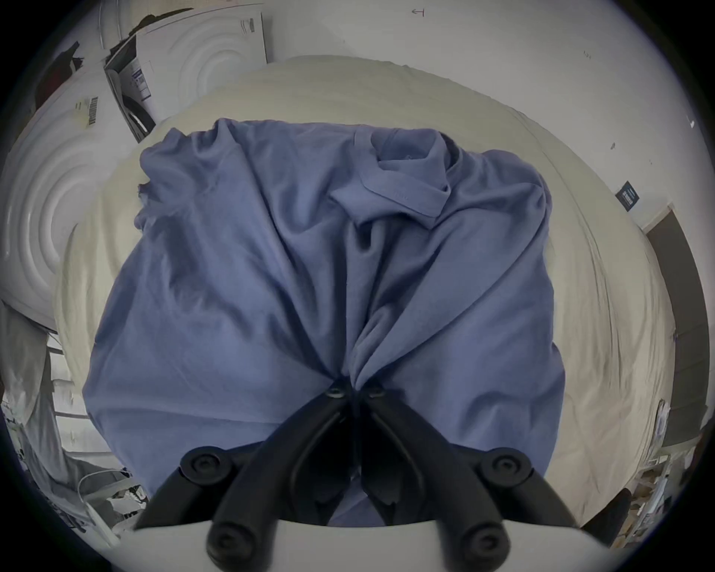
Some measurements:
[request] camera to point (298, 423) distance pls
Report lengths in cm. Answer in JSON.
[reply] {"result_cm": 6.4}
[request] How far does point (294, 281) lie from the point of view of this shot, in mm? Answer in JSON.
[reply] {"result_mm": 124}
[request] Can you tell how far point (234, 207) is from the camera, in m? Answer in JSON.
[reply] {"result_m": 0.139}
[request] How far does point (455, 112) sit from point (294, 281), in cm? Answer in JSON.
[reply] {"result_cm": 51.3}
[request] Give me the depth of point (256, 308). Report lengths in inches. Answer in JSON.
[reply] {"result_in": 4.7}
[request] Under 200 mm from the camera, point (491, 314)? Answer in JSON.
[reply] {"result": true}
